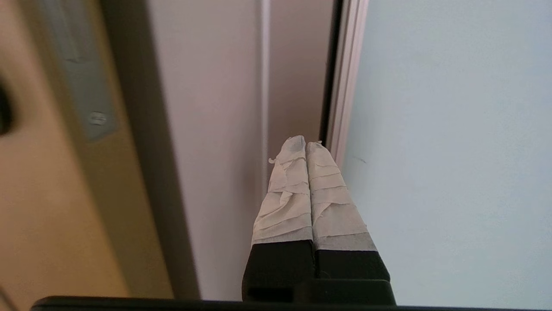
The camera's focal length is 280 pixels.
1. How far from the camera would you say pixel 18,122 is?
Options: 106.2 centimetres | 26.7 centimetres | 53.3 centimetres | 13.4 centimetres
13.4 centimetres
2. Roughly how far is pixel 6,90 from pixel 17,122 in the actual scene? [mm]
16 millimetres
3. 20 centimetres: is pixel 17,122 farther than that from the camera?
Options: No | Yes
No
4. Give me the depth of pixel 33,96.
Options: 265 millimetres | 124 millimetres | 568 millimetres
124 millimetres
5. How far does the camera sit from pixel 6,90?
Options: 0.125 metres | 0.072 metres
0.125 metres
